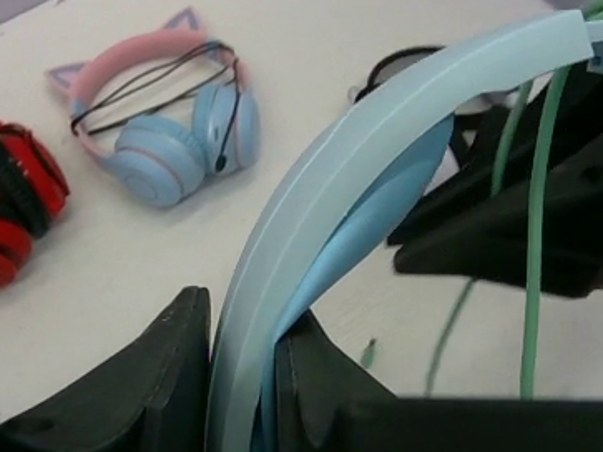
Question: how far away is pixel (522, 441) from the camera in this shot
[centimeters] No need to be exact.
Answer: Depth: 3cm.

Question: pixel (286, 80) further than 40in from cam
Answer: No.

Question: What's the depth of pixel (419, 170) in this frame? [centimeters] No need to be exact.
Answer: Its depth is about 12cm.

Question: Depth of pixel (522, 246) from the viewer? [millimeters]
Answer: I'd say 253mm.

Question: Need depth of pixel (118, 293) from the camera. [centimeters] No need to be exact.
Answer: Estimated at 55cm.

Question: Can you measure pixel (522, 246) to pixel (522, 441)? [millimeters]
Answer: Straight line: 232mm.

